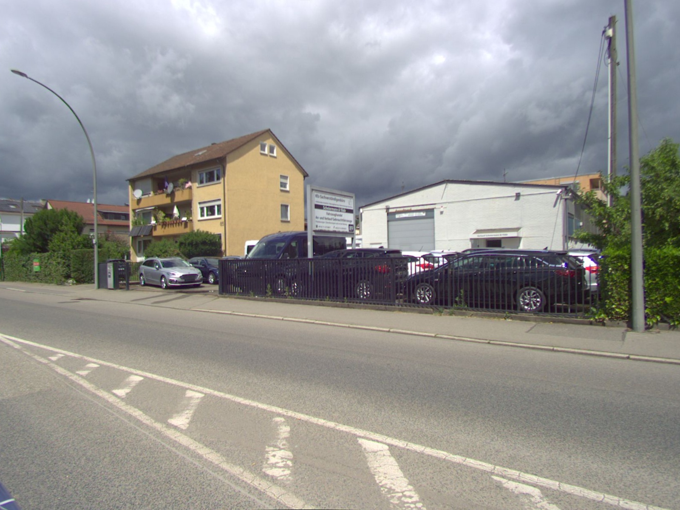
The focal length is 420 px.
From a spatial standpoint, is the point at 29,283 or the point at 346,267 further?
the point at 29,283

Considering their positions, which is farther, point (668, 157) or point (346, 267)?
point (346, 267)

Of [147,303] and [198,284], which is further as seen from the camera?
[198,284]

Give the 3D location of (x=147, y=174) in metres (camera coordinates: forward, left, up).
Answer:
(39.69, 18.63, 7.55)

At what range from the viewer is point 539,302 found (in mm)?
10227

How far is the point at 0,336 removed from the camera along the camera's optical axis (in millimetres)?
7974

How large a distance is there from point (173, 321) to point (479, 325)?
7194mm

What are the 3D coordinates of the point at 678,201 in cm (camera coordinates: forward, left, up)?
(833, -623, 96)

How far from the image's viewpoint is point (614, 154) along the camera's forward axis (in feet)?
32.5

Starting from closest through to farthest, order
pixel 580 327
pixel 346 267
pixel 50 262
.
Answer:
pixel 580 327, pixel 346 267, pixel 50 262

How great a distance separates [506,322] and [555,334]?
129 cm

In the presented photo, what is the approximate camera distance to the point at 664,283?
826cm

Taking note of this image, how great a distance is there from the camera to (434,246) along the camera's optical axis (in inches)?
1285

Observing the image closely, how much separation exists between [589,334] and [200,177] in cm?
3310

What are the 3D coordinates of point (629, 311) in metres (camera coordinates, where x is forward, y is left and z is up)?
(8.54, -5.49, -1.04)

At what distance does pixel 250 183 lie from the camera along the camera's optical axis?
1383 inches

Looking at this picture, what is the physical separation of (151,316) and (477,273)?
28.8ft

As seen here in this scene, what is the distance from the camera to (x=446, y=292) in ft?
34.9

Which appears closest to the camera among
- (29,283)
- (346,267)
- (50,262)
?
(346,267)

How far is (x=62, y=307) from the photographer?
1370cm

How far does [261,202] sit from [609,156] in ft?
96.0

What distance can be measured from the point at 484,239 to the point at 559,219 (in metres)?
4.68

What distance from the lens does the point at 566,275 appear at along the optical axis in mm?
9818
